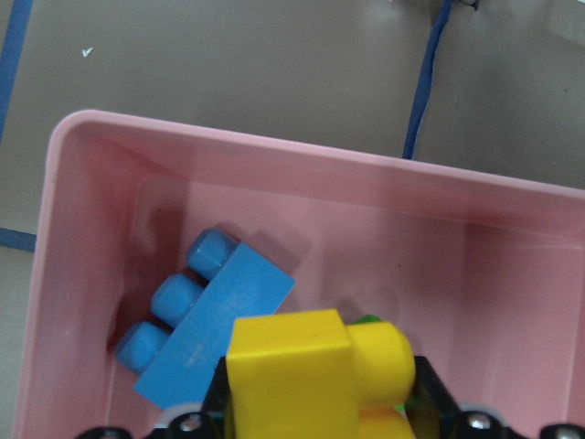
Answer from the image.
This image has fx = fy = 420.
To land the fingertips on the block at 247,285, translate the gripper 3.8 cm to the left, 1.6 cm up and 6.7 cm forward.
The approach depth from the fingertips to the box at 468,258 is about 12.5 cm.
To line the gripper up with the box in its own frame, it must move 1.9 cm up.
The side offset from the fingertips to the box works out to 10.2 cm to the right.
